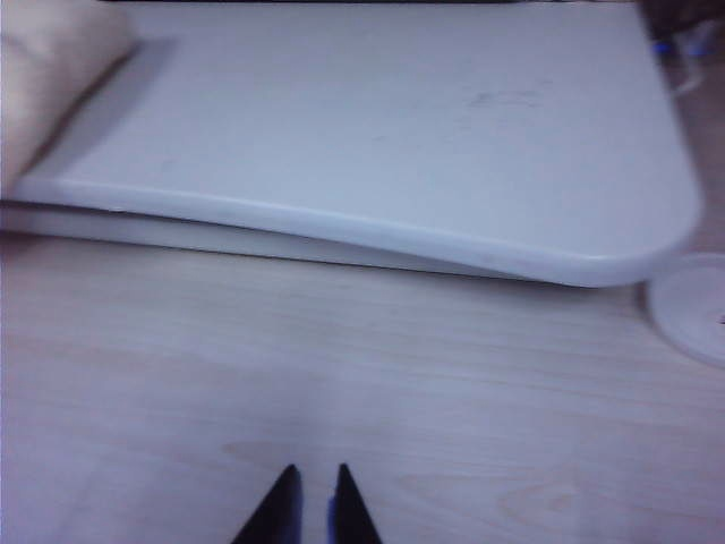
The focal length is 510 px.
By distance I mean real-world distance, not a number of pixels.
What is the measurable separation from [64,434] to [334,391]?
12.1cm

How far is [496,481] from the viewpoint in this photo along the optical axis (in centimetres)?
19.9

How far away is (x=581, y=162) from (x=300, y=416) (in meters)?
0.174

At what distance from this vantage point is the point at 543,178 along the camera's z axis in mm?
236

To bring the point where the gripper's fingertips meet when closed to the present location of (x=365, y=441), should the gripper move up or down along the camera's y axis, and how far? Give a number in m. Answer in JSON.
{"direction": "down", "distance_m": 0.034}

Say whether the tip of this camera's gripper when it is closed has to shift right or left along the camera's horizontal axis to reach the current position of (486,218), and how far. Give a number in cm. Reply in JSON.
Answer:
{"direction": "right", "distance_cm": 5.9}

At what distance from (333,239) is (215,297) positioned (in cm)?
8.4

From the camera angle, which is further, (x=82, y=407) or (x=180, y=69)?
(x=180, y=69)

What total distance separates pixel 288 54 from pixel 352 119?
10.7 cm

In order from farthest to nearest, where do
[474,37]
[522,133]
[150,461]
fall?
[474,37] > [522,133] > [150,461]

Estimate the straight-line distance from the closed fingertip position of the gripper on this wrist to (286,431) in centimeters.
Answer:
13.2

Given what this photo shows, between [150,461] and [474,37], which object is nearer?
[150,461]

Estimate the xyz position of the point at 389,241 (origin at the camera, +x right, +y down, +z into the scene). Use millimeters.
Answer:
(9, -13, 229)

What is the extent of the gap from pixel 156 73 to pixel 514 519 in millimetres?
346

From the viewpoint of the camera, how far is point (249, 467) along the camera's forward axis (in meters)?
0.212

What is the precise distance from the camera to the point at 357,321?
10.26 inches

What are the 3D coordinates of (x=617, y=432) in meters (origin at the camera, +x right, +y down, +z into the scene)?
(0.100, 0.065, 0.209)

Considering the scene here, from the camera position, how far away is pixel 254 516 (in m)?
0.081

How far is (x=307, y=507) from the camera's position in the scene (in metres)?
0.199

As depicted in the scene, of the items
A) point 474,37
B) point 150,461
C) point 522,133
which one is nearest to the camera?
point 150,461

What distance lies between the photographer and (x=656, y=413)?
0.698 feet

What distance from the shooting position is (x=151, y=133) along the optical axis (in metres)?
0.300

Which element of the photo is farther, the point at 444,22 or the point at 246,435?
the point at 444,22

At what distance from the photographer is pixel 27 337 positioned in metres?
0.272

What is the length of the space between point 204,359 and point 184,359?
10 millimetres

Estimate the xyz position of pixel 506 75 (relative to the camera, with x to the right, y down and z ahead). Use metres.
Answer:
(0.082, -0.117, 0.309)

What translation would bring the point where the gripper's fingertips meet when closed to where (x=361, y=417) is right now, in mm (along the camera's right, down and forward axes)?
(6, 26, 127)
